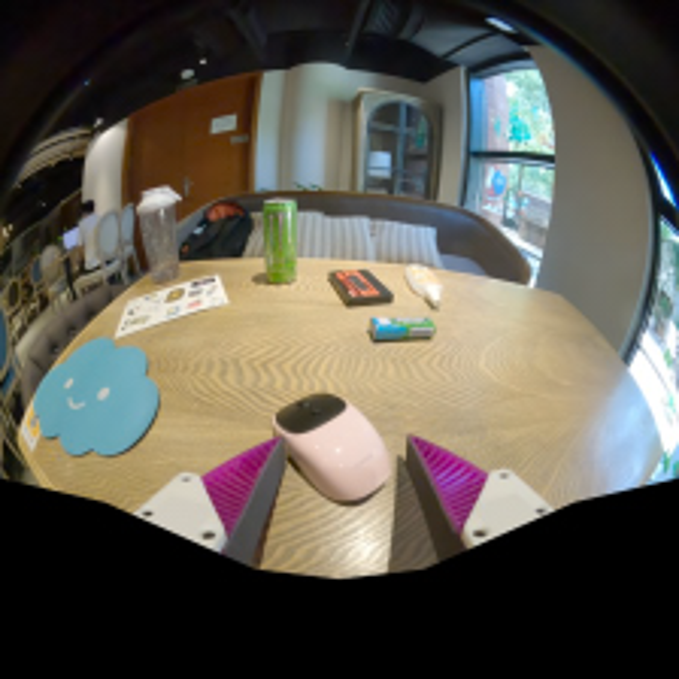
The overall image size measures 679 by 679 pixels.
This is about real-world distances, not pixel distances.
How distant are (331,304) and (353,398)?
0.193 m

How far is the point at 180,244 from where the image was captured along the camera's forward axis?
1.146 m

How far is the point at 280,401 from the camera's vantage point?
243 millimetres

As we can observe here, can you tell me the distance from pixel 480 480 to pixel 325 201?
1494mm

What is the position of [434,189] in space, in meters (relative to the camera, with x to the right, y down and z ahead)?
(0.949, -1.492, 2.222)

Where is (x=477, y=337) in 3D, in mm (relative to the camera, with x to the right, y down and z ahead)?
(199, -1, 348)

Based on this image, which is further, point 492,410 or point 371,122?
point 371,122

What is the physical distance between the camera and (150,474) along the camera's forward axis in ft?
0.511

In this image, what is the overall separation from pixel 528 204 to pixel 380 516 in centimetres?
194.3

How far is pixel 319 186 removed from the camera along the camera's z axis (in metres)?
2.410

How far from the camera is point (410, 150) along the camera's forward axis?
2.059 metres

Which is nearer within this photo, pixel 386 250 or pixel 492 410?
pixel 492 410

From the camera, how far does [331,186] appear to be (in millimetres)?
2460

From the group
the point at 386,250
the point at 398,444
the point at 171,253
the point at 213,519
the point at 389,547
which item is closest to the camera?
the point at 213,519

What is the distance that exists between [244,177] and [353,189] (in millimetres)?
1239

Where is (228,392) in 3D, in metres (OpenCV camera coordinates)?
(-0.111, 0.054, 0.246)

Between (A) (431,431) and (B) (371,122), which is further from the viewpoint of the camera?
(B) (371,122)

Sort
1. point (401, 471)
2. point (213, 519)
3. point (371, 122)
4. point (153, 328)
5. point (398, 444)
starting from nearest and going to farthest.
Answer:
1. point (213, 519)
2. point (401, 471)
3. point (398, 444)
4. point (153, 328)
5. point (371, 122)

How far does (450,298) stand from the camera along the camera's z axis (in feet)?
1.490

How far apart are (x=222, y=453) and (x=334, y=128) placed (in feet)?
9.749

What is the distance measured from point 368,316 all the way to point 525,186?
1.800 m

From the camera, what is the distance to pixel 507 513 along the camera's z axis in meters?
0.062

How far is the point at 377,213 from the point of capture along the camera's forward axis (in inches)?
52.40
